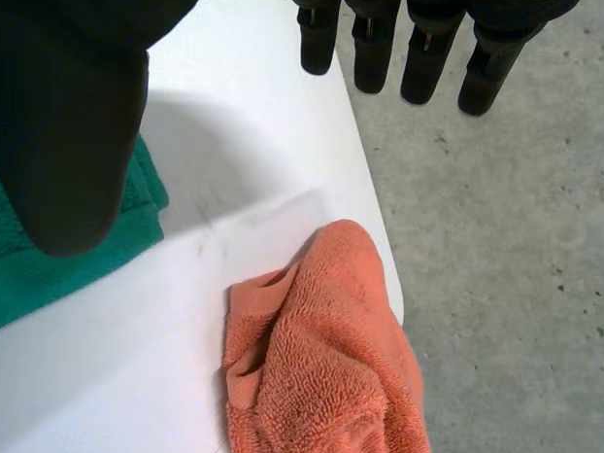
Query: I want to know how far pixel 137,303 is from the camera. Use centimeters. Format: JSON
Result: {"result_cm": 16.7}
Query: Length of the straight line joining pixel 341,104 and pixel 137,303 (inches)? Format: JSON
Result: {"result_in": 16.2}
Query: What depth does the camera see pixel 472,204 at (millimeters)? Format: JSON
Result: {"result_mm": 525}
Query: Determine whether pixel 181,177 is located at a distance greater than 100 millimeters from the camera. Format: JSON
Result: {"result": true}
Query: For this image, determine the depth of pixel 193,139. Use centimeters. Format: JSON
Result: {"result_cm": 22.2}
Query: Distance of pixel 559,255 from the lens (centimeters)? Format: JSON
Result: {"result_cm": 49.7}
